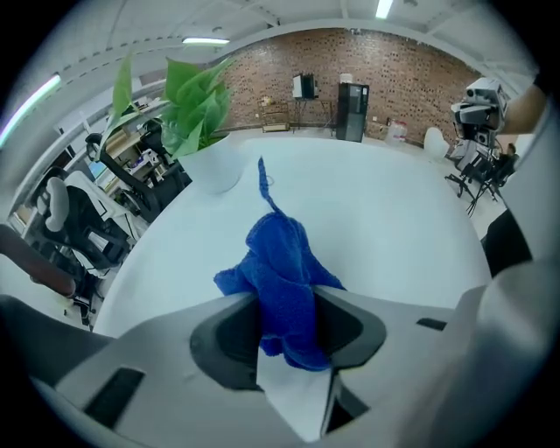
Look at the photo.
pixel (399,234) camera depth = 0.132 meters
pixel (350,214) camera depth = 0.160 meters
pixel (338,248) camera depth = 0.133 meters
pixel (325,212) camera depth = 0.168 meters
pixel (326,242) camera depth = 0.139 meters
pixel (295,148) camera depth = 0.312 meters
